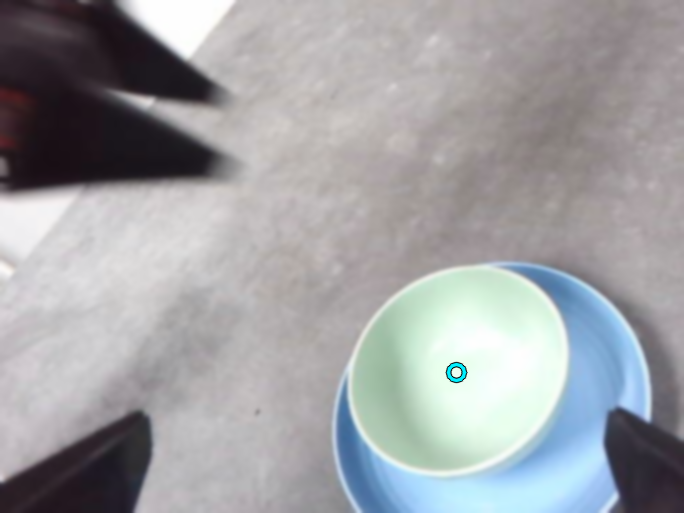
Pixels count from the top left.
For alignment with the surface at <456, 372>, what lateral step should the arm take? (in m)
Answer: right by 0.053
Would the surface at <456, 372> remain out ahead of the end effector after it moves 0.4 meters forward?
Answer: No.
